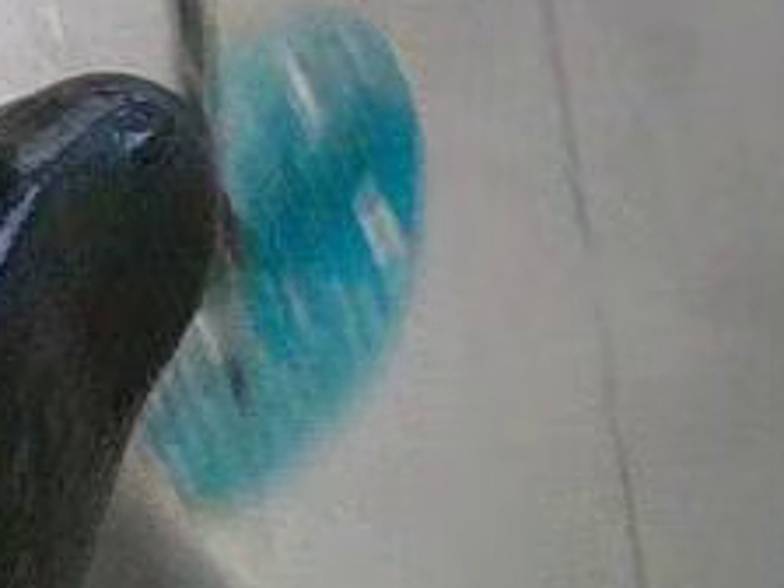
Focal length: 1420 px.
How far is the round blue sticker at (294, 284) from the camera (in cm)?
22.3
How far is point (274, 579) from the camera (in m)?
0.23
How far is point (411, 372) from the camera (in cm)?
25.3
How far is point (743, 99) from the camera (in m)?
0.40
